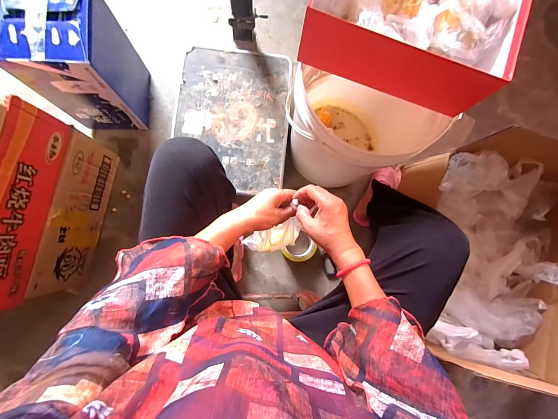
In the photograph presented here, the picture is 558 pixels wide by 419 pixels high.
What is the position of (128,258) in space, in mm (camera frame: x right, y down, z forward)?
(-211, 69, 370)

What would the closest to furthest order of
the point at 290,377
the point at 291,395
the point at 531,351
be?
the point at 291,395 < the point at 290,377 < the point at 531,351

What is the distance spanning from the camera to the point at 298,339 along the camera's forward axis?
1.161 feet

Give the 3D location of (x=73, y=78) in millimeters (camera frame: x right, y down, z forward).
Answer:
(-424, -271, 544)

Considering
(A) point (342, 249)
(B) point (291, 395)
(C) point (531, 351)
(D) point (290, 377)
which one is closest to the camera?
(B) point (291, 395)

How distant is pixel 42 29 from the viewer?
1.619 ft

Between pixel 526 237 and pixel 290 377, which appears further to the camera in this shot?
pixel 526 237

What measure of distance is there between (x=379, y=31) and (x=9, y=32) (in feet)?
2.145

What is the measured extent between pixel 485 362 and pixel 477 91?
52.2 cm

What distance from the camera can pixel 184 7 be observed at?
85.9 centimetres

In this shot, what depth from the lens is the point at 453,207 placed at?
0.648m

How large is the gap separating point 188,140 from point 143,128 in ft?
1.579

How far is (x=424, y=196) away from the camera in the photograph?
679 millimetres

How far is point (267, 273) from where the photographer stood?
784 mm

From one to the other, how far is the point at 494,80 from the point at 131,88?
796 millimetres

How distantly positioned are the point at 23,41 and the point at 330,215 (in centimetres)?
64.7

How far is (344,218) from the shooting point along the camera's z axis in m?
0.404

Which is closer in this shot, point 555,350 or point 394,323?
point 394,323

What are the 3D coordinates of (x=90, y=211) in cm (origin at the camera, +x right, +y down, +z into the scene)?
(-49.8, 0.6, 69.4)

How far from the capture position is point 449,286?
15.17 inches

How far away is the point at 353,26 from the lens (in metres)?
0.379

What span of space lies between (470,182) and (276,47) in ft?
2.240

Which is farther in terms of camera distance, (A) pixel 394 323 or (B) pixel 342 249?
(B) pixel 342 249
